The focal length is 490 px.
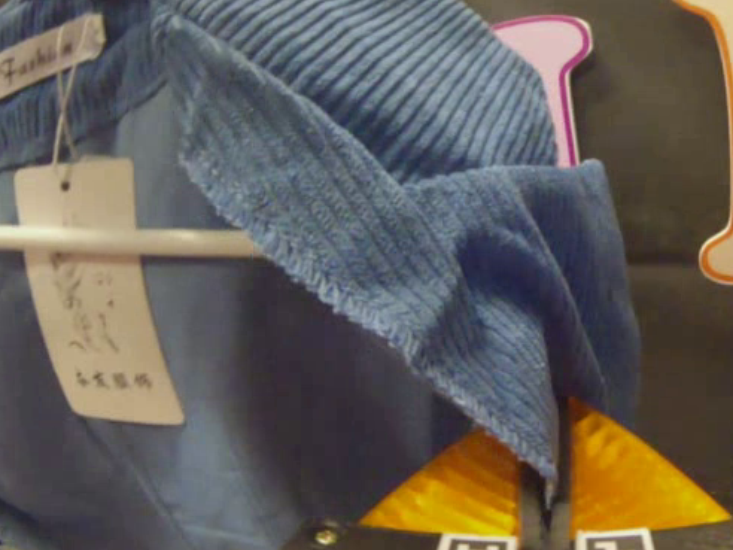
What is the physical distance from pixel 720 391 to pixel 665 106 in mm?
290

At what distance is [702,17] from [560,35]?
118 mm

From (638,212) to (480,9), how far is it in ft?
0.834

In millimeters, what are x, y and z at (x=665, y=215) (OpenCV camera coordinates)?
(229, -49, 315)

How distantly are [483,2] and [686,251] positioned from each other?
1.019 feet

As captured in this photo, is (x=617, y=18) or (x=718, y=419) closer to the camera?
(x=617, y=18)

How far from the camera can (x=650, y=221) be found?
0.325 meters

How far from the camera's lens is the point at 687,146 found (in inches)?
11.24

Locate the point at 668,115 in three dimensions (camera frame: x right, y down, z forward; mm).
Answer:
(222, -136, 287)

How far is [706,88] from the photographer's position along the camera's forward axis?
26.0cm

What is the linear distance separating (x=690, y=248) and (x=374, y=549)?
1.163 feet

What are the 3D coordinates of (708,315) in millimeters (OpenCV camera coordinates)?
(272, 48, 318)

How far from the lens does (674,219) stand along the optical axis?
0.311 m

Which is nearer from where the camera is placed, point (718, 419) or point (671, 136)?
point (671, 136)

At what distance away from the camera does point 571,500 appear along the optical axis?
0.275 ft

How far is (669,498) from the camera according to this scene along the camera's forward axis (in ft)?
0.244

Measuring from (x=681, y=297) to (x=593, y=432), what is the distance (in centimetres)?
29.6

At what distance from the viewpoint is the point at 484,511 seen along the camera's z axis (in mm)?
86

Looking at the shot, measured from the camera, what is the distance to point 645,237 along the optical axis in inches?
13.07

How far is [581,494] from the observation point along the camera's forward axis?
85 millimetres
